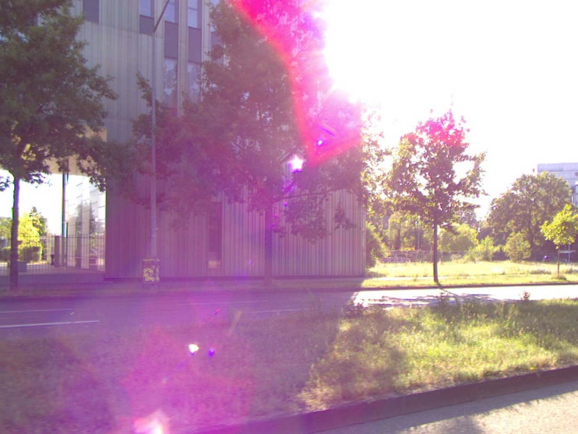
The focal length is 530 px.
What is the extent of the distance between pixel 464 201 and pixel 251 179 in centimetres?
1188

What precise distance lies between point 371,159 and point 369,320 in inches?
584

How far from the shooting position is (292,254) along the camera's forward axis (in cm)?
3099

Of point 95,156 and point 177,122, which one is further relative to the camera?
point 177,122

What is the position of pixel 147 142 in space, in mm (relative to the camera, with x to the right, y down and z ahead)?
(-5819, -2948, 21494)

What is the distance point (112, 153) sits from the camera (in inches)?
713

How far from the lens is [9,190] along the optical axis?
16.8m

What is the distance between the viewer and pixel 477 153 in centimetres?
2756

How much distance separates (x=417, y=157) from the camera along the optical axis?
91.2ft

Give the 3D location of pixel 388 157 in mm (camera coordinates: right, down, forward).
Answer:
(4970, -2830, 27001)

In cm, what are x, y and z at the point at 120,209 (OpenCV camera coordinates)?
(-828, -33, 2547)

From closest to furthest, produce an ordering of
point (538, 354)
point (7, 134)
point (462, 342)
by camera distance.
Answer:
point (538, 354)
point (462, 342)
point (7, 134)

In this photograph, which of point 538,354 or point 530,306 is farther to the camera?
point 530,306

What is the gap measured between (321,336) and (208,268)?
2178 cm

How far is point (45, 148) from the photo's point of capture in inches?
659

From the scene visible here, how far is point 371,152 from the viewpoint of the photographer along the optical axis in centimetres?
2207

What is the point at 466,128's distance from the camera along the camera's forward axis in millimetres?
26909

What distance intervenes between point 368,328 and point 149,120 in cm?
1332

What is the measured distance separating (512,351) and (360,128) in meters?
16.4

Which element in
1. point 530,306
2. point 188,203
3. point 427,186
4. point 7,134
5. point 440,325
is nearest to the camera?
point 440,325

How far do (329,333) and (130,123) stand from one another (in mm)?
16911

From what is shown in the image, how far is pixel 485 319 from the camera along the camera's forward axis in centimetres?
893

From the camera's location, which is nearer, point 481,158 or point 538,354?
point 538,354
